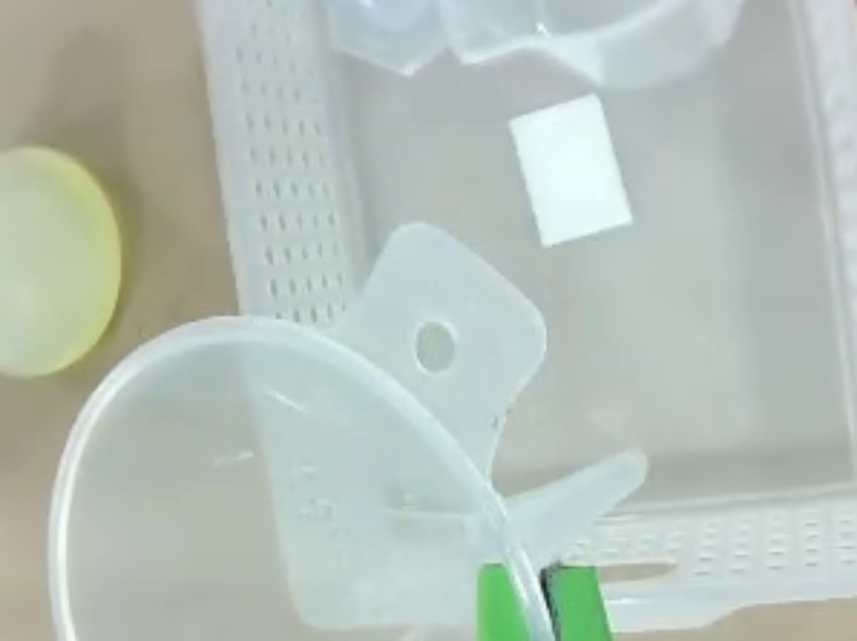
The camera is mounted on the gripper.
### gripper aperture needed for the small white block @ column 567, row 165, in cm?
3.6

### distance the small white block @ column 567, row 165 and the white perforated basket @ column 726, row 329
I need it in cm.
8.5

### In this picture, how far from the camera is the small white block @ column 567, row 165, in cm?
38.8

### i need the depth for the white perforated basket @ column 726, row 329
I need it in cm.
37.8

